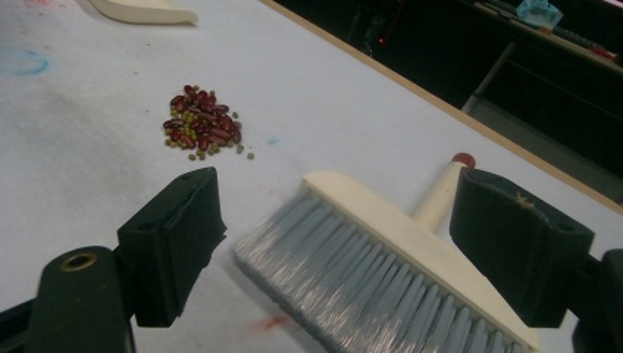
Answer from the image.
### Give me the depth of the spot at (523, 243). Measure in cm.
7.3 cm

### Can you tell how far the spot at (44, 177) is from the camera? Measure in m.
0.179 m

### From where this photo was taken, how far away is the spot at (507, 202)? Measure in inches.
3.0 in

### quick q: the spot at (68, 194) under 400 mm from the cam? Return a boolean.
true

